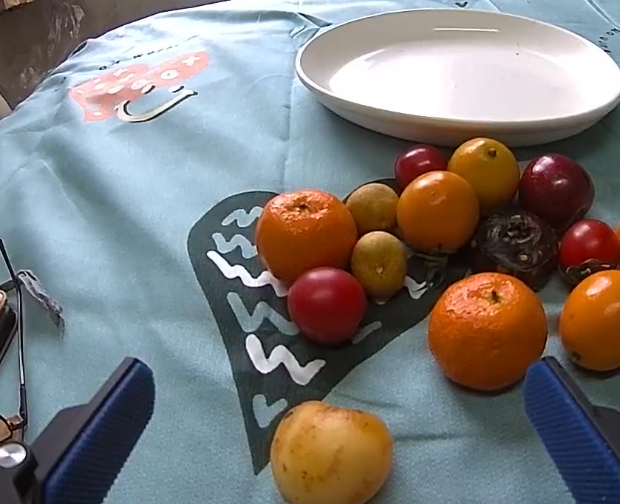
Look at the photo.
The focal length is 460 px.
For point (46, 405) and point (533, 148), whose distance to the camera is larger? Point (533, 148)
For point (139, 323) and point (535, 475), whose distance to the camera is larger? Point (139, 323)
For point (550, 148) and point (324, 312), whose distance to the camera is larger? Point (550, 148)
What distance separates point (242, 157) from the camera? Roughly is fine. About 292 mm
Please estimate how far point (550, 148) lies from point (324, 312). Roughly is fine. About 188 mm
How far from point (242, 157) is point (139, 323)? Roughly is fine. About 136 mm
